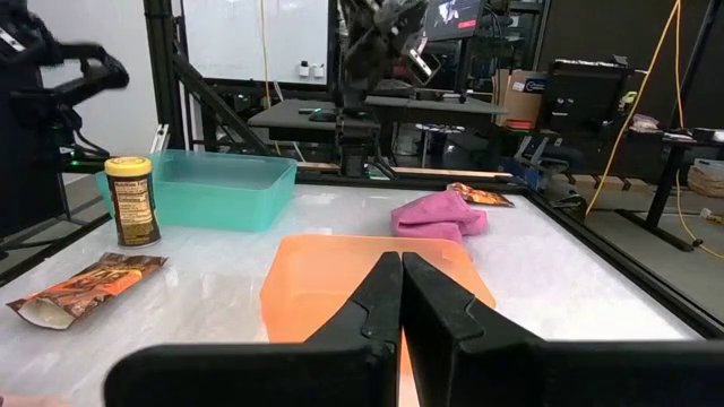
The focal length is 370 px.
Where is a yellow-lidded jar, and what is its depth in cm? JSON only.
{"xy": [127, 169], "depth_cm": 40.9}
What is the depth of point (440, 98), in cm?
116.5
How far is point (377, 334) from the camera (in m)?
0.061
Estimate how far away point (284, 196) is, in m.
0.619
